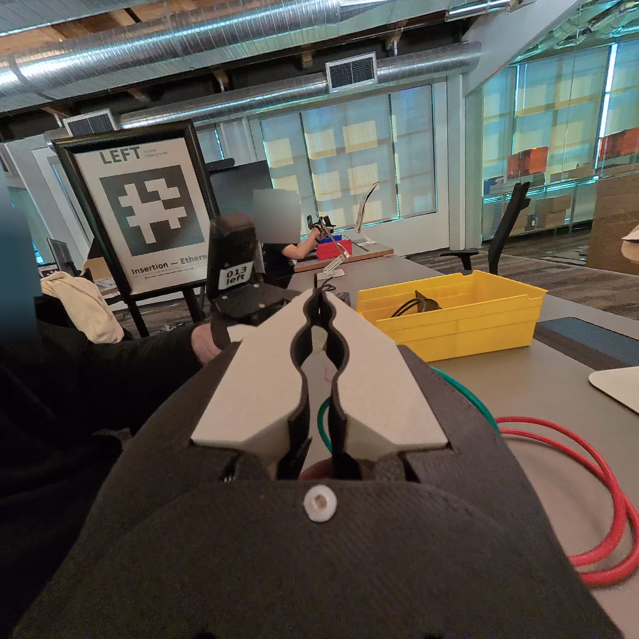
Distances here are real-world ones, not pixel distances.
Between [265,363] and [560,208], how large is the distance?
6.174 meters

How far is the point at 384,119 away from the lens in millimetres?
4538

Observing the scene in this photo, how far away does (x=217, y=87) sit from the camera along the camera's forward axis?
396.0 centimetres

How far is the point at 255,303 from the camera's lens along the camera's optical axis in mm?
280

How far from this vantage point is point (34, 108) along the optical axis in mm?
3518

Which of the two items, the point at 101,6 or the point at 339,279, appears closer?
the point at 339,279

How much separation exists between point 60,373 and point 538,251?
16.824ft

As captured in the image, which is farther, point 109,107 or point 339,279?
point 109,107

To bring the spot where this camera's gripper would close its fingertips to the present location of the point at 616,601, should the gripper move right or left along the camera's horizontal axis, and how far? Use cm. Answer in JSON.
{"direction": "right", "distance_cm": 19.7}

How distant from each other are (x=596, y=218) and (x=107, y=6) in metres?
4.642

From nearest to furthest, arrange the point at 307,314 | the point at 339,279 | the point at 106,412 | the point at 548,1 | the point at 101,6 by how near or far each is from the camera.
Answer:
the point at 307,314
the point at 106,412
the point at 339,279
the point at 101,6
the point at 548,1

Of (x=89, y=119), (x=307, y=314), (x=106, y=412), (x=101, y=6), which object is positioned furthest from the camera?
(x=89, y=119)

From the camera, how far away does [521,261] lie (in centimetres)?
360.0

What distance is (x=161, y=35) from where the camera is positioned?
2.454 metres

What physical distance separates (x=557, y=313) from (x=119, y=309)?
17.496 feet

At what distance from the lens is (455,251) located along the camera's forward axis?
6.228 ft

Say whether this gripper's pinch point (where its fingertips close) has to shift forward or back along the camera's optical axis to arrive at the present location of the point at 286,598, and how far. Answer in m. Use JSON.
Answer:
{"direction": "back", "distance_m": 0.113}

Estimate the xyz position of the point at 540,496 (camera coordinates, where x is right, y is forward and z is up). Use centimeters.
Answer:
(20.2, 24.5, -16.2)

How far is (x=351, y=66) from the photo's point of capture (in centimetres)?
363.1

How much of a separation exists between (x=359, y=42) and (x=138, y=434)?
5389mm

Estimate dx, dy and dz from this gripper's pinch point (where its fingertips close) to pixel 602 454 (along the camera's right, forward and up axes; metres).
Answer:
(0.286, 0.119, -0.151)

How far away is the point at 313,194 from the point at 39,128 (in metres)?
4.024

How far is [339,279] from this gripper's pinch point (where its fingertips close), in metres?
1.391

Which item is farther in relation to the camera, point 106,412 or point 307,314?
point 106,412

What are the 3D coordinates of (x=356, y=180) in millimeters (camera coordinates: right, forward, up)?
(677, 4844, 2505)

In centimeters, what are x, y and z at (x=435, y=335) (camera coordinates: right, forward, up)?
(19.9, 46.0, -2.8)

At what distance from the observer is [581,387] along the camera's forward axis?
36.0cm
